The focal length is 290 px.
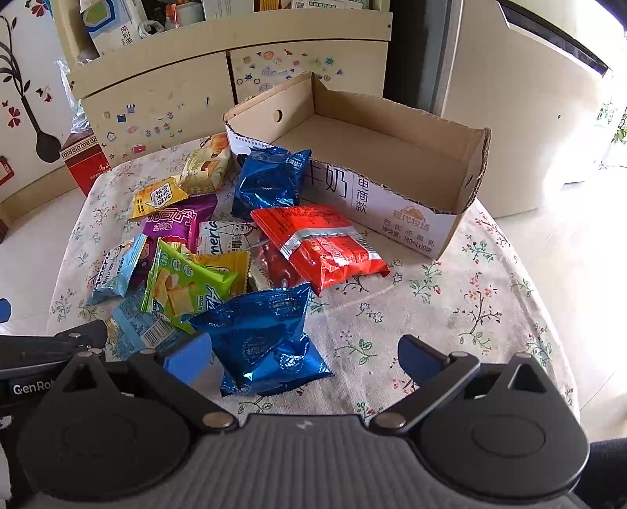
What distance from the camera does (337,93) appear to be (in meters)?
0.399

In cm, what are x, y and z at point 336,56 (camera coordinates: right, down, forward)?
(5.3, -34.9, 38.9)

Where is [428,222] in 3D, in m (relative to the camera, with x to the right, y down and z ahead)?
(0.113, -0.041, 0.245)

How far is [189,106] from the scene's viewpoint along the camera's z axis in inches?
16.02

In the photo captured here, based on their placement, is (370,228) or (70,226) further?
(70,226)

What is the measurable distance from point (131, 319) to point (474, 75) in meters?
0.581

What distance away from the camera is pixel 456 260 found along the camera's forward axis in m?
0.276

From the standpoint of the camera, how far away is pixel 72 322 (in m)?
0.251

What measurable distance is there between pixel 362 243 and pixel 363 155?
0.608 feet

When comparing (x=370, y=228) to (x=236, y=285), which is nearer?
(x=236, y=285)

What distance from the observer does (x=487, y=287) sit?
10.06 inches

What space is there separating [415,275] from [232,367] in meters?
0.186

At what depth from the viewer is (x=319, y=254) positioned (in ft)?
0.685

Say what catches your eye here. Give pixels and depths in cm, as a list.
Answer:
- empty cardboard box [392,149]: 38.3 cm
- cream cabinet [220,78]: 38.1 cm
- red packet [321,243]: 22.2 cm
- shiny blue packet [262,337]: 18.4 cm
- white appliance [529,118]: 40.4 cm

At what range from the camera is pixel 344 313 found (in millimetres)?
250

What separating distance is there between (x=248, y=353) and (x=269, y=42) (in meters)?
0.438

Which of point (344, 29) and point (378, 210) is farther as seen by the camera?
point (344, 29)

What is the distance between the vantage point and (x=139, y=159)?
0.435 m
